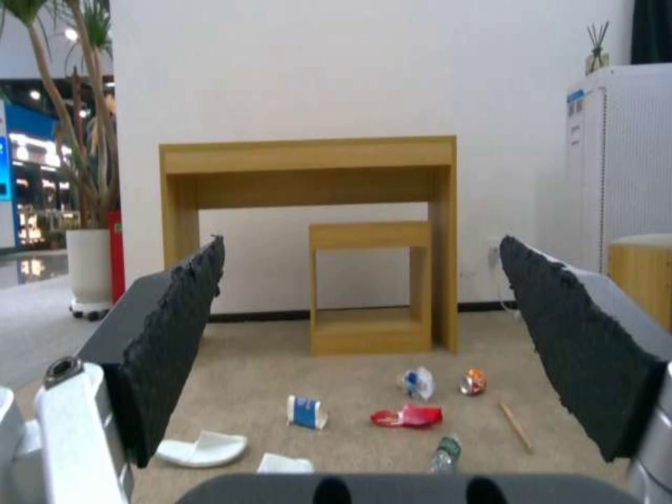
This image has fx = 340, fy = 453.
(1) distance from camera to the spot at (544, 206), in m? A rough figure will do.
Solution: 2.24 m
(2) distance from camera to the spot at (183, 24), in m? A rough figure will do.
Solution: 2.08 m
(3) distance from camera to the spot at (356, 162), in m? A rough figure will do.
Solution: 1.57 m
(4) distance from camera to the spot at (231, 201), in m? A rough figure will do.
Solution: 1.88 m
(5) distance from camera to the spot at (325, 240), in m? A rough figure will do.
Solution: 1.61 m
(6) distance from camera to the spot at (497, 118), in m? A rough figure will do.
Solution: 2.19 m
